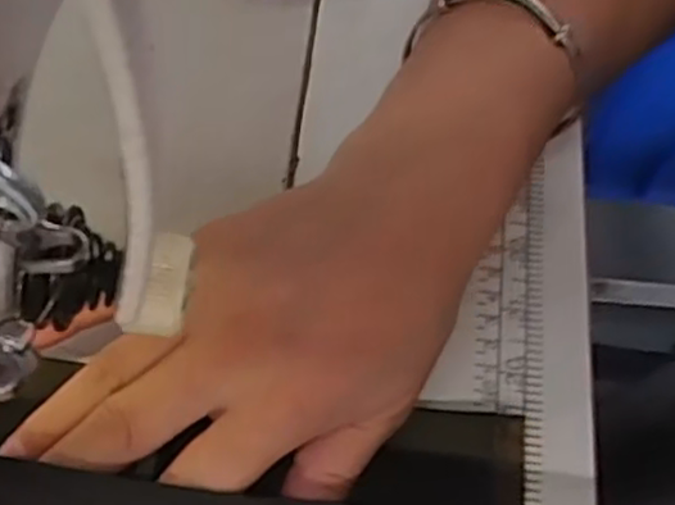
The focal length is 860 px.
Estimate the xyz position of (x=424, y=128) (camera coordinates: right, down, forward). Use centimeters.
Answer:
(2.6, -3.7, 28.0)

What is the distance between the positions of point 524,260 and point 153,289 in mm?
204

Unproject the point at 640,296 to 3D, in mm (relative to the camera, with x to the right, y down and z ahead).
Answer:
(361, 59, 1102)

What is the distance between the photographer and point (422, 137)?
11.00 inches

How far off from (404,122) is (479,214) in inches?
1.47

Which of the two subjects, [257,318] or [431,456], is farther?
[431,456]

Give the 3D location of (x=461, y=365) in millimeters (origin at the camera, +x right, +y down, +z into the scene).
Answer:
(43, 40, 307)

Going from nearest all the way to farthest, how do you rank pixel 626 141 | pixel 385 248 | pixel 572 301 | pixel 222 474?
pixel 222 474, pixel 385 248, pixel 572 301, pixel 626 141

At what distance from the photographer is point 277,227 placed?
0.27 metres

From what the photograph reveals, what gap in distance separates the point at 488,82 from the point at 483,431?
11.2cm

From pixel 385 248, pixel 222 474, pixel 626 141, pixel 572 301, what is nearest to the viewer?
pixel 222 474

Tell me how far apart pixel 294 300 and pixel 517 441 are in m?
0.09

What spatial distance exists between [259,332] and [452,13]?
5.68 inches

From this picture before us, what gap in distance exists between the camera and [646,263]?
1.09 m

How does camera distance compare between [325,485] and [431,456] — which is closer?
[325,485]

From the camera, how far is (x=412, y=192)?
273 mm

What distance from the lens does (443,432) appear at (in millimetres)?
287

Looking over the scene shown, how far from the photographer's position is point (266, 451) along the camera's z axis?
0.802 feet

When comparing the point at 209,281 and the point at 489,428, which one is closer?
the point at 209,281

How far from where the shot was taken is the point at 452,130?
0.28 meters

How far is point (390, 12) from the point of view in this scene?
409 mm

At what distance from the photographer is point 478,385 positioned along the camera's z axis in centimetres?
30.3

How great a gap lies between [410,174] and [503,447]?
0.09 m
